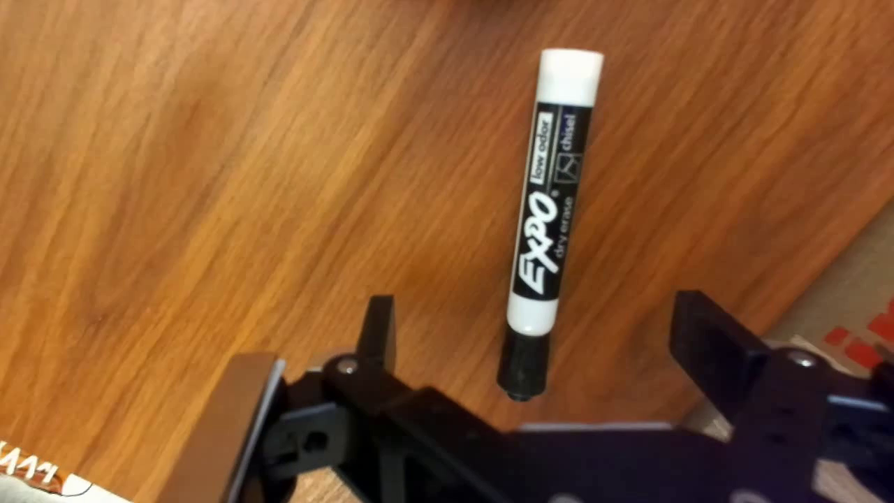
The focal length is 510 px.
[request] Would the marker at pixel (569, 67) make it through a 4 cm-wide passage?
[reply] Yes.
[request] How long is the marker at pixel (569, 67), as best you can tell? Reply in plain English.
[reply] The estimated length of the marker at pixel (569, 67) is 11.9 cm.
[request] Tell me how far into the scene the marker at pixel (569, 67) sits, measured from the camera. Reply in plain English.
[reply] The marker at pixel (569, 67) appears at a camera distance of 15.2 cm.
